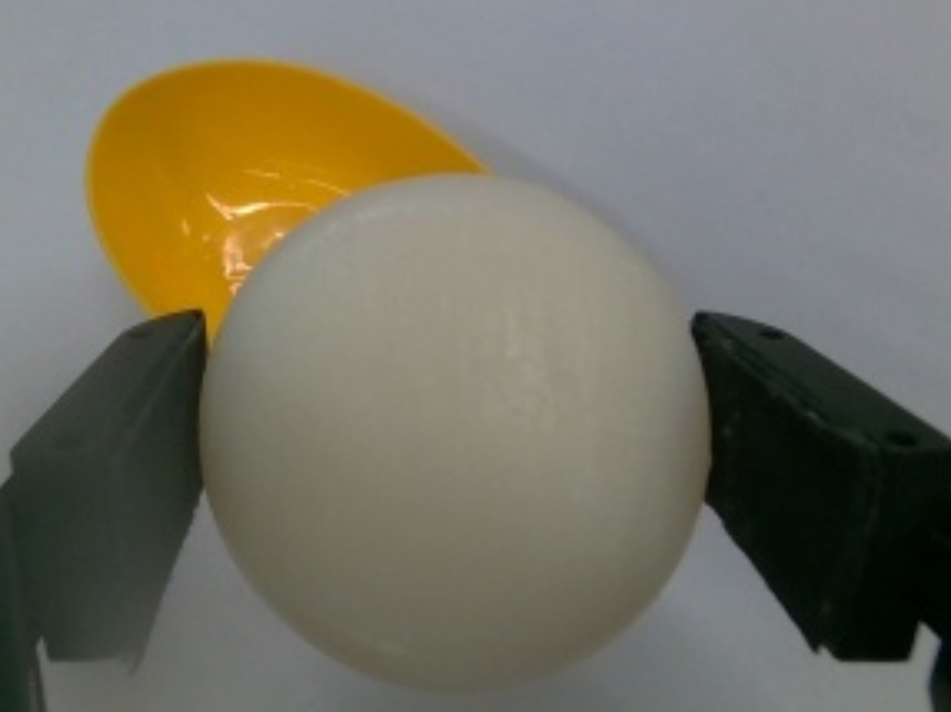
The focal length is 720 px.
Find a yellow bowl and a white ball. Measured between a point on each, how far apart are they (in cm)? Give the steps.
Yellow bowl: pixel (237, 141), depth: about 18.8 cm
White ball: pixel (457, 404), depth: about 7.5 cm
Offset across the image: about 7.1 cm
Depth offset = 18.8 - 7.5 = 11.3 cm
Straight-line distance = sqrt(offset across the image^2 + depth offset^2) = sqrt(7.1^2 + 11.3^2) = 13.3 cm
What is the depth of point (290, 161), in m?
0.190
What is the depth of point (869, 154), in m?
0.214
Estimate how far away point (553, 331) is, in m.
0.078
